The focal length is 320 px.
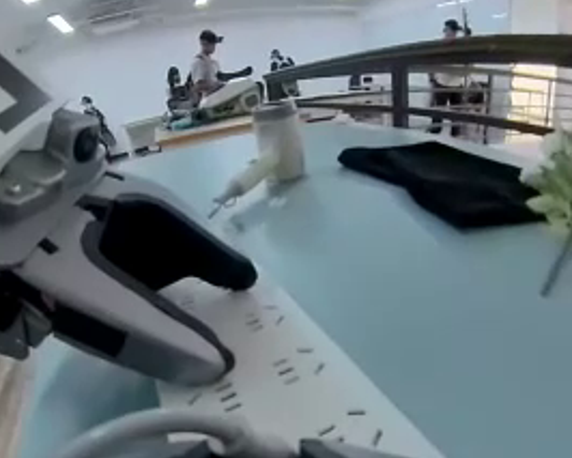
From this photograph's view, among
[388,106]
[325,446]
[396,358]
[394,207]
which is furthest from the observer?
[388,106]

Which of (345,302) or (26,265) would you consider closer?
(26,265)

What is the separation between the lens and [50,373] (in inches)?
7.23

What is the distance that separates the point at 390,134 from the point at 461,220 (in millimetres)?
593

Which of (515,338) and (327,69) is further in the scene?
(327,69)

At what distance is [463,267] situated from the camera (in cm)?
25.7

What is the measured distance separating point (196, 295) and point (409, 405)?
5.60 inches

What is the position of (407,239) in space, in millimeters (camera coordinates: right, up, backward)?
(119, -9, -309)

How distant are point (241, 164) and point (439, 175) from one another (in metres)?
0.406

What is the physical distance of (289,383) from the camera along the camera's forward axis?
0.133 metres

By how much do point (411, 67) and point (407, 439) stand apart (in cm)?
128.8

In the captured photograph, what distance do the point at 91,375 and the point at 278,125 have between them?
1.332ft

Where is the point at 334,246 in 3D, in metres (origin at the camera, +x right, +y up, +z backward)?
(0.047, -0.016, -0.314)

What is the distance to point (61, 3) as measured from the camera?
13.659 ft

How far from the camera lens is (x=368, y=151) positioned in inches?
22.40

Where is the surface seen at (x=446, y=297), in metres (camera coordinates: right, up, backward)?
(0.119, -0.049, -0.224)

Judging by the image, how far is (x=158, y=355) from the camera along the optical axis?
0.120 metres

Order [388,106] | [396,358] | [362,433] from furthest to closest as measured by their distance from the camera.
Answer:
[388,106] → [396,358] → [362,433]

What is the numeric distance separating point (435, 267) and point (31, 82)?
301mm

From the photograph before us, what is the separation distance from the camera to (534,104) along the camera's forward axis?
13.415ft

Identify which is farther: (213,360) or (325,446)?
(213,360)

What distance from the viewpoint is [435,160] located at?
524 millimetres

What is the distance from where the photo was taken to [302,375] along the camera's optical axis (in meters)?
0.137
